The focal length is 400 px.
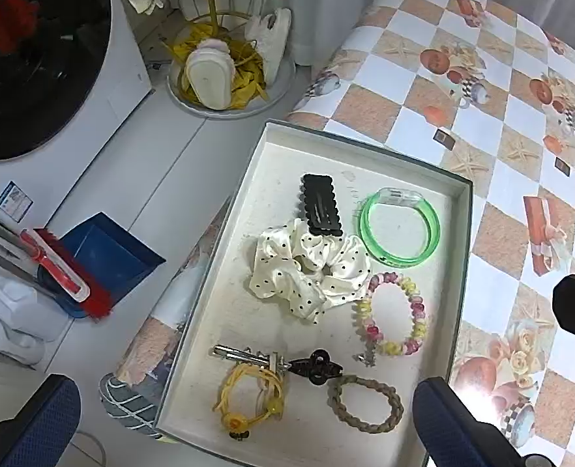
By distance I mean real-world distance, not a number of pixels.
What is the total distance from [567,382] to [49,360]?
3.367 feet

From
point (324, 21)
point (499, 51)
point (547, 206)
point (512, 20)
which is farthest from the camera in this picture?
point (324, 21)

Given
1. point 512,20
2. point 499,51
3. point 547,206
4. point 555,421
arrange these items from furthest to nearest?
point 512,20 > point 499,51 > point 547,206 > point 555,421

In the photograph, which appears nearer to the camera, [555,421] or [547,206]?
[555,421]

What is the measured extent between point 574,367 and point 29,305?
3.052 feet

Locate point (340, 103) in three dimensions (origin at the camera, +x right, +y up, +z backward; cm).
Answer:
(6.1, 14.5, -43.3)

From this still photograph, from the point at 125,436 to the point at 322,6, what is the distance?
116.2 cm

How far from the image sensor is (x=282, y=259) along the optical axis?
302mm

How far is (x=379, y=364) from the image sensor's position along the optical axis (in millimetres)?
320

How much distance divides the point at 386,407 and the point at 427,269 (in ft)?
0.43

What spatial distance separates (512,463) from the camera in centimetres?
6.8

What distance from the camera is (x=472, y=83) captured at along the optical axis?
1.542 feet

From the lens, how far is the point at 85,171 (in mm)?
1031

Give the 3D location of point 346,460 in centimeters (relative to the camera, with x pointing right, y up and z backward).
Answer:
(5.2, -18.3, -28.7)

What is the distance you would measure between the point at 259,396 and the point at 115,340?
69.4cm

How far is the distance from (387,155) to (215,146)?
31.55 inches

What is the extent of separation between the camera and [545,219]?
0.39m

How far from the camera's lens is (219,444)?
0.29 meters

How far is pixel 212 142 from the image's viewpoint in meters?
1.10

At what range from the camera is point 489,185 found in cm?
40.5

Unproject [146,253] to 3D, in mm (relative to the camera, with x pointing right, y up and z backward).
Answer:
(-347, -46, -949)

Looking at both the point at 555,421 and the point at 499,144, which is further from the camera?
the point at 499,144

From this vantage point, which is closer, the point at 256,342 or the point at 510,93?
the point at 256,342
